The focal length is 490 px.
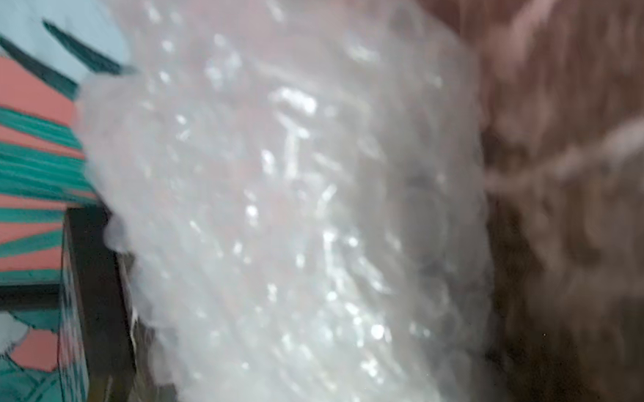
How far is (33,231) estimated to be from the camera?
0.57 meters

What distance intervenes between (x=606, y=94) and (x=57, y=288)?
0.80m

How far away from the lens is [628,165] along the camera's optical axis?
2.59 inches

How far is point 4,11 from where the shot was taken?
0.994 ft

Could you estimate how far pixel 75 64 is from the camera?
1.110 ft

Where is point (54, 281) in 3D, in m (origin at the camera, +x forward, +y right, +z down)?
(0.748, -0.334, 0.107)

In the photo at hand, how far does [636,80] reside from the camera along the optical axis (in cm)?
6.6

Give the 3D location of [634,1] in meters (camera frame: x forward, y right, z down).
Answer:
(0.067, 0.044, -0.027)

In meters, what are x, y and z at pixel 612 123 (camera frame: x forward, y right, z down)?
(0.069, 0.043, -0.011)

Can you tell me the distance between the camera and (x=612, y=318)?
0.215ft

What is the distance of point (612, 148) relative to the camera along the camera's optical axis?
68 mm

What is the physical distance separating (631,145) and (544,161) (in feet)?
0.05

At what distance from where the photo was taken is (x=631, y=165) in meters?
0.07

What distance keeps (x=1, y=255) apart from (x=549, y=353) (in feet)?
2.18

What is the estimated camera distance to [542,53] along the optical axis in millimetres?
81

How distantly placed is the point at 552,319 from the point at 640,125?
0.103 ft
